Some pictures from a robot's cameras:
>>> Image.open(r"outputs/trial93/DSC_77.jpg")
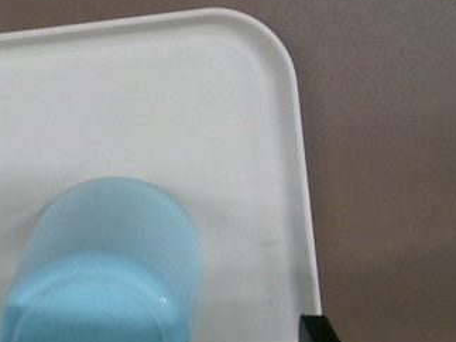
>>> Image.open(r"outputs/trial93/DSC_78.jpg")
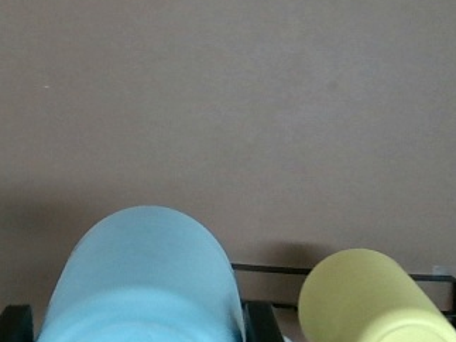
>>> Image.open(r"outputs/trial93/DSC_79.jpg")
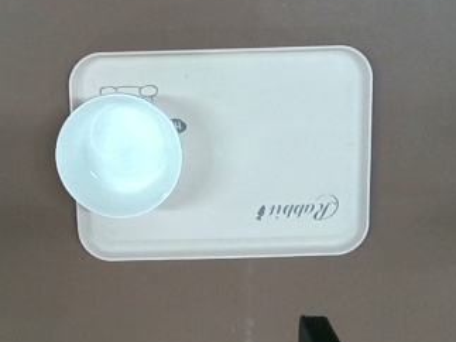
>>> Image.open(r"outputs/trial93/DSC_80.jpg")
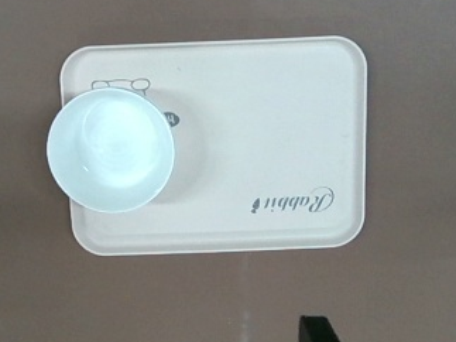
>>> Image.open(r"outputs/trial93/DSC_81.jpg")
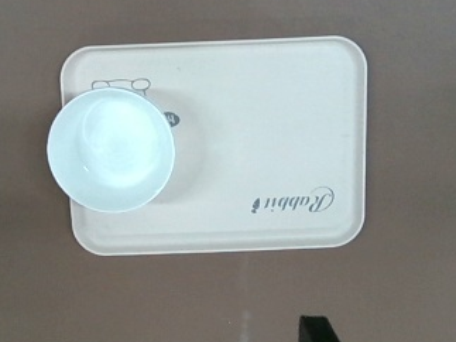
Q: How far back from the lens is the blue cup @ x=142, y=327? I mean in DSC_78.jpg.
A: 0.140 m
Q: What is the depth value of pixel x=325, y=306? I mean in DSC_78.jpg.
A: 0.328 m
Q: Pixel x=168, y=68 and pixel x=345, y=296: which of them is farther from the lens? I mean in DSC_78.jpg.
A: Pixel x=168, y=68
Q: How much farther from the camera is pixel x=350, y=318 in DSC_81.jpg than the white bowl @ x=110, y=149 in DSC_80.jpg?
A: 0.087 m
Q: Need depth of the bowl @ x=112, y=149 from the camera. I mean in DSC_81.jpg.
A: 0.545 m
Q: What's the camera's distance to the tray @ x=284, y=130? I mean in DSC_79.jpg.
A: 0.573 m
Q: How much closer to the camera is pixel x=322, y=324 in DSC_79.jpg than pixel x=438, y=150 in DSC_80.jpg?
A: 0.439 m
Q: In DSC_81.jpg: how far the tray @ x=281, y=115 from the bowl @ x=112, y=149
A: 0.176 m
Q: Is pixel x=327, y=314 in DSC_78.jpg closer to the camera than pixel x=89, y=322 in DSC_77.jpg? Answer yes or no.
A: No
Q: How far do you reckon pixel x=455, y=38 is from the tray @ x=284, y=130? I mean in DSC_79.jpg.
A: 0.194 m
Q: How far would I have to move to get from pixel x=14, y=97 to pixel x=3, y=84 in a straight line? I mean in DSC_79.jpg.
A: 0.018 m
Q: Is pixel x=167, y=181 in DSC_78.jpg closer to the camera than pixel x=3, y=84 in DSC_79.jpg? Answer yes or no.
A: Yes
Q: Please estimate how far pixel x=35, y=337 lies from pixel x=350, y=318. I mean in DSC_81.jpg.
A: 0.349 m
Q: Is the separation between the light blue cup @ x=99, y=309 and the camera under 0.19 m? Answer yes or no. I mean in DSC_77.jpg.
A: Yes
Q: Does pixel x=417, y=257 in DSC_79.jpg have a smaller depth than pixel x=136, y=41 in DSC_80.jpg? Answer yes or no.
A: No
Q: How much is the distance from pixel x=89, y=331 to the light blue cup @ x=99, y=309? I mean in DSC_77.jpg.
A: 0.007 m
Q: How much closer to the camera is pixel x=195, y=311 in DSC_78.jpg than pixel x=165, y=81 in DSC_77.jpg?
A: 0.083 m
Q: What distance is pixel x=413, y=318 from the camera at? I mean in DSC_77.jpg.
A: 0.262 m
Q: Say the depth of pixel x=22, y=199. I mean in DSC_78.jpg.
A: 0.401 m
